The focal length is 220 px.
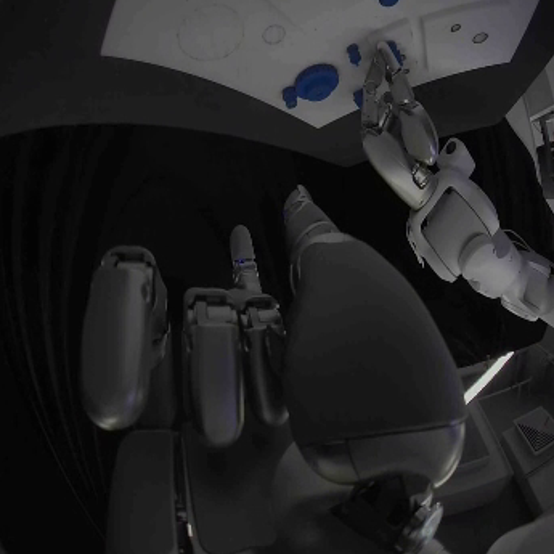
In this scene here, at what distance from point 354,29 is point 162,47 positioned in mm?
196

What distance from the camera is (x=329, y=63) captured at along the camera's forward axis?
8.56 inches

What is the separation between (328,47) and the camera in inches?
7.43

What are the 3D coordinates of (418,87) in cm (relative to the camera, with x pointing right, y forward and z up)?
(24.7, 27.1, 26.9)

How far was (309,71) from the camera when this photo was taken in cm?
22.2

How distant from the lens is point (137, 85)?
17.4 cm

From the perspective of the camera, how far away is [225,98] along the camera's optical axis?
0.26 meters

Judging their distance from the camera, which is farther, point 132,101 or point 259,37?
point 132,101

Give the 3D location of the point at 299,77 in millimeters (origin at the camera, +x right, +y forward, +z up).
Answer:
(26, 233, 207)

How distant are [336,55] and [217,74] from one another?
0.14 m

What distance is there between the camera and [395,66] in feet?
0.54

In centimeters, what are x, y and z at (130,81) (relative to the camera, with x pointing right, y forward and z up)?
(-16.1, 16.4, 16.5)

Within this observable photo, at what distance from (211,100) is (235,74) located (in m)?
0.06

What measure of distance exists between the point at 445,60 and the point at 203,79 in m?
0.34

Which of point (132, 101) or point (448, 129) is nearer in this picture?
point (132, 101)

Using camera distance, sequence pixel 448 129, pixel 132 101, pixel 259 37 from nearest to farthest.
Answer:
pixel 259 37 → pixel 132 101 → pixel 448 129

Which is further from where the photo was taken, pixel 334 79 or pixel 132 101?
pixel 334 79

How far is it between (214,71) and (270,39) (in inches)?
2.75

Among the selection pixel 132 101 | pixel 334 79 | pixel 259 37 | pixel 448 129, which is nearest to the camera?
pixel 259 37

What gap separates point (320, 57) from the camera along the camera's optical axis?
20.4 cm

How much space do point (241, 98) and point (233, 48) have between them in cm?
9.6

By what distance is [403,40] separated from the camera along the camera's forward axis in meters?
0.16

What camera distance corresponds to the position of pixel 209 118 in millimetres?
290
